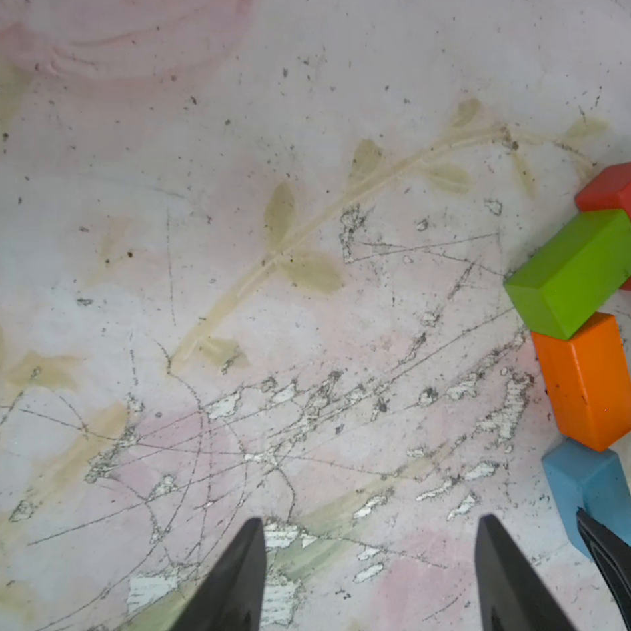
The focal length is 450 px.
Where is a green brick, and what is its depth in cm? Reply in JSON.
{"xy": [582, 265], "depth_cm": 21.1}
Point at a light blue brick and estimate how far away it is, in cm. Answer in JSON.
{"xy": [587, 474], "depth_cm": 23.0}
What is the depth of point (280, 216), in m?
0.19
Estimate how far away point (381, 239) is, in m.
0.21
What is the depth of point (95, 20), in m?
0.16
